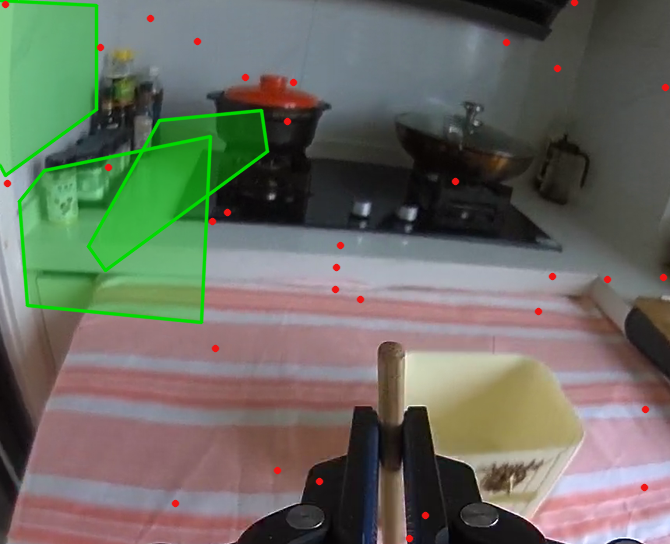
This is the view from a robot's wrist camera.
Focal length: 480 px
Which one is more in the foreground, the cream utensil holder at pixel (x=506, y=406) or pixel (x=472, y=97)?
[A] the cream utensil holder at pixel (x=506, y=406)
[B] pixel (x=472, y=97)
A

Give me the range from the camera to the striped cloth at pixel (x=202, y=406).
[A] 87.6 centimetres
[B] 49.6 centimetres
B

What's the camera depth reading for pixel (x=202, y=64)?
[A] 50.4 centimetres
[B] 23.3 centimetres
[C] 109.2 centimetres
C

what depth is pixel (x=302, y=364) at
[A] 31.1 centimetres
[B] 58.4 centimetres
B

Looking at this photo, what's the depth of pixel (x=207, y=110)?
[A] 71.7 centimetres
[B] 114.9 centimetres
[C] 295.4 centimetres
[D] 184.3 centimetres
B

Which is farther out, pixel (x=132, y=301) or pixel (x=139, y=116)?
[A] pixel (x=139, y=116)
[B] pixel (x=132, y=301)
A

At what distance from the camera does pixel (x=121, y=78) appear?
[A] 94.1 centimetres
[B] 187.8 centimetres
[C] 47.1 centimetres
A

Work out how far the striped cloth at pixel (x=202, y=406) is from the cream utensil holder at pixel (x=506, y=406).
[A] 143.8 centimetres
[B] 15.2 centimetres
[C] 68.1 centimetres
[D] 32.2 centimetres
D

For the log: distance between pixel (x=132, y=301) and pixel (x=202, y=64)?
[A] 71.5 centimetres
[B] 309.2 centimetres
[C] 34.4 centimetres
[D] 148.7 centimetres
A

